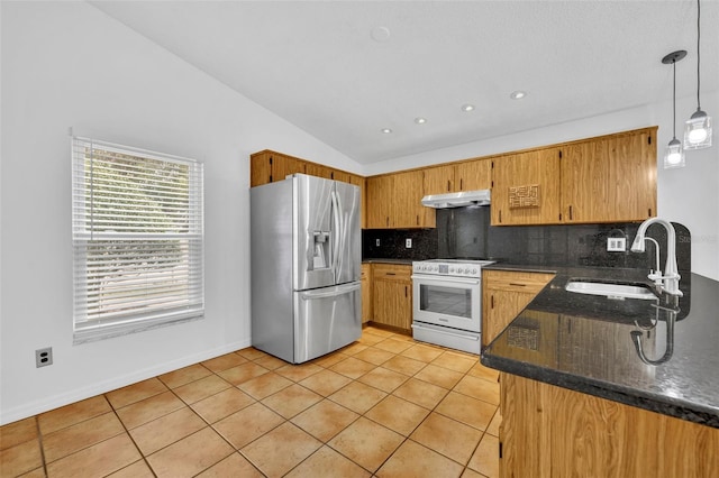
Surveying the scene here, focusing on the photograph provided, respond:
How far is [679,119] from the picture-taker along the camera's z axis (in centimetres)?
265

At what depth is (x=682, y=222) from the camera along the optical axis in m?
2.62

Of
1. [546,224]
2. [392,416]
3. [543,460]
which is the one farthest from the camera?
[546,224]

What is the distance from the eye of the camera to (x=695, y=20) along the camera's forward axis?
1.84 m

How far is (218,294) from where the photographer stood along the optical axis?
3.06 meters

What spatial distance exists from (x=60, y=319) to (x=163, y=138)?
1638 mm

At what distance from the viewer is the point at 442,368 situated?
2.75 meters

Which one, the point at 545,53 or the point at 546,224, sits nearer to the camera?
the point at 545,53

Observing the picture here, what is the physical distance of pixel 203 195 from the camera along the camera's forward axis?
9.64ft

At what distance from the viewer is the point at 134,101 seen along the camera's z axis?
100 inches

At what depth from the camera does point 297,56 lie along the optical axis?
2.57 metres

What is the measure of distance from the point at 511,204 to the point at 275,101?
110 inches

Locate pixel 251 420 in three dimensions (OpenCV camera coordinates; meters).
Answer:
(-0.72, 1.20, 1.99)

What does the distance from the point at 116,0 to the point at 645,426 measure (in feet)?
12.0

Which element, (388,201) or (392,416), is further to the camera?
(388,201)

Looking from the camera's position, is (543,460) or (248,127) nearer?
(543,460)

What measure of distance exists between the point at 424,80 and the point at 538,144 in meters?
1.58

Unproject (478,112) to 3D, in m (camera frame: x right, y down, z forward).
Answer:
(1.22, -1.30, 3.09)

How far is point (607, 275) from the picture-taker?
2.26m

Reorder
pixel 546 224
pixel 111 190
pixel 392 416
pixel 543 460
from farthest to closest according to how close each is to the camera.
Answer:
pixel 546 224 > pixel 111 190 > pixel 392 416 > pixel 543 460

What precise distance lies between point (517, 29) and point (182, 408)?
3.52m

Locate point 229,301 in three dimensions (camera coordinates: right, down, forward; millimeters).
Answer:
(-1361, 654, 3143)

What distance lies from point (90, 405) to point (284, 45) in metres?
3.12
